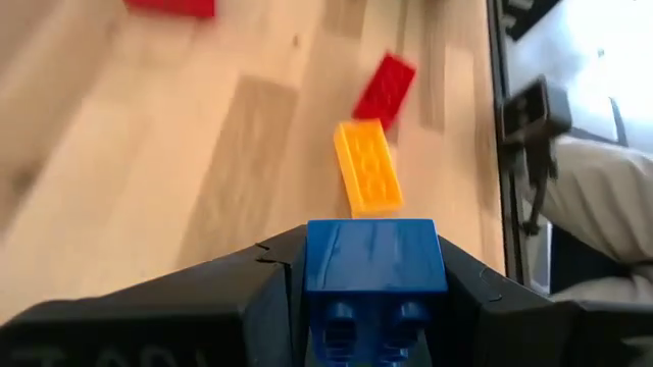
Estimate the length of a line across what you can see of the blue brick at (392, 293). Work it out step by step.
Physical span: about 2.7 cm
Edges: (305, 293), (446, 293)
Span in the image = 446 - 305 = 141 px
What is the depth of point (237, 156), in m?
0.23
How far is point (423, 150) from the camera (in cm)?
28.2
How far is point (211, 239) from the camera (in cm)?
20.8
